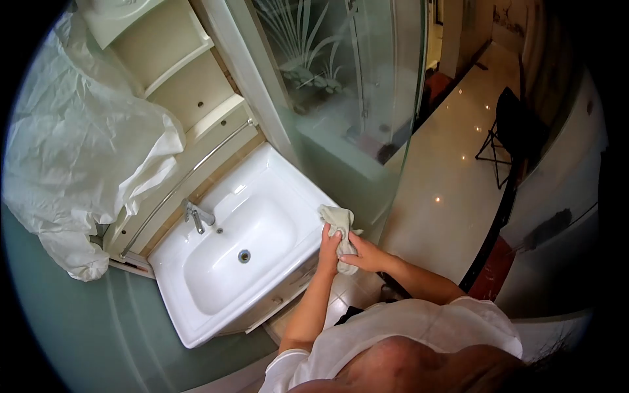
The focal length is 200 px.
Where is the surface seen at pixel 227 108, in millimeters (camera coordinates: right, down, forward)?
(-247, -273, 538)

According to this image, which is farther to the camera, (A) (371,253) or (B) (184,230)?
(B) (184,230)

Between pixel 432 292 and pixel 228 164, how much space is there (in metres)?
0.824

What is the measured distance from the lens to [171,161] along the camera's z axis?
485 mm

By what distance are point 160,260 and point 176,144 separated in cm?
60.0

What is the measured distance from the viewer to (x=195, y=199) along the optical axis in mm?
749

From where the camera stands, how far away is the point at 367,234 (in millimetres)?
1090

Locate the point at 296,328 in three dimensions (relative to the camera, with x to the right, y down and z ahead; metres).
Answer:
(-0.025, 0.292, 0.376)

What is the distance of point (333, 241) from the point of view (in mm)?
461

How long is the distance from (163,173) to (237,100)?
0.318m

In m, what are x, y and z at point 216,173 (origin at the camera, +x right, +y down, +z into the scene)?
(-0.384, -0.100, 0.782)

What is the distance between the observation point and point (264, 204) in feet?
2.683

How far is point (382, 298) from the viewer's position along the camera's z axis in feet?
3.878

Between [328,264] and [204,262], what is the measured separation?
2.062ft

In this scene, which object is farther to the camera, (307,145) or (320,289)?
(307,145)

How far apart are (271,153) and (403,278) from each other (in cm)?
67.4

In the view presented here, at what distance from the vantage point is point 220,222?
0.809 meters

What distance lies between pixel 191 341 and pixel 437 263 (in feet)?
6.785

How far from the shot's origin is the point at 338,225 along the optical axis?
1.548 feet

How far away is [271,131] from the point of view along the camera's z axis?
751mm
